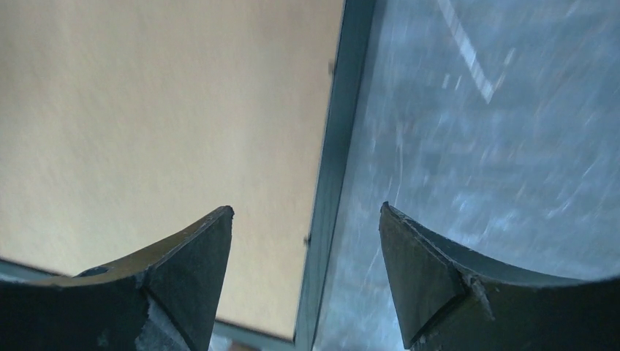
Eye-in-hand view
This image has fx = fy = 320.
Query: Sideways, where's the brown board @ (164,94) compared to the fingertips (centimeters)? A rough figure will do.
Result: 10 cm left
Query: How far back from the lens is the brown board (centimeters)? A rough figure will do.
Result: around 22 cm
